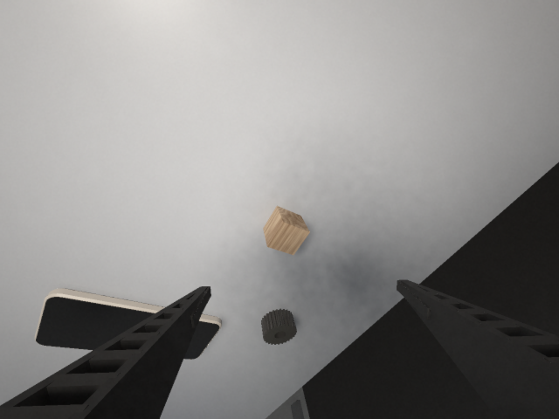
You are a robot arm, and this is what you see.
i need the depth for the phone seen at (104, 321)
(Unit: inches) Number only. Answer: 8
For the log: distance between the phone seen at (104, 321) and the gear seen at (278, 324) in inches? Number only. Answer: 6
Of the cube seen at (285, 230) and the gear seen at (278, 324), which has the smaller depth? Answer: cube
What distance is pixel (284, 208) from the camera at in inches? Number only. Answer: 7
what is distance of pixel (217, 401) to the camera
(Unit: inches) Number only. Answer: 13
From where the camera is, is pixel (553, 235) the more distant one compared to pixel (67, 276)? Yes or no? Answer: Yes.
